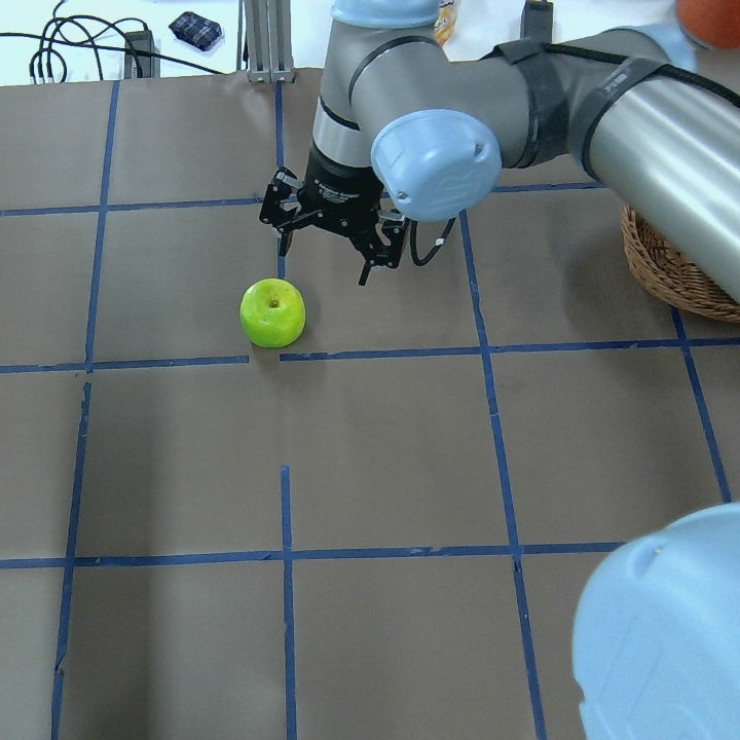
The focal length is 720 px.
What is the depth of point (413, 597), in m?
0.76
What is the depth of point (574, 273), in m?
0.91
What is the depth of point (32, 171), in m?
1.03
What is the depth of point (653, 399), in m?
0.83
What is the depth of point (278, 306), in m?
0.84
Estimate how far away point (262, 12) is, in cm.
95.9
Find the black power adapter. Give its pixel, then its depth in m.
(142, 52), 1.179 m
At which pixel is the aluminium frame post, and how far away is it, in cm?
(269, 54), 102.3 cm
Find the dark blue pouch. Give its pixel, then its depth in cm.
(201, 33), 121.0 cm
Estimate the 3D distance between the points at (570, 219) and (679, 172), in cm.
58.0
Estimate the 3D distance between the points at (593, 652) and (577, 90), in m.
0.37
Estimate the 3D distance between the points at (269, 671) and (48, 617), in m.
0.24
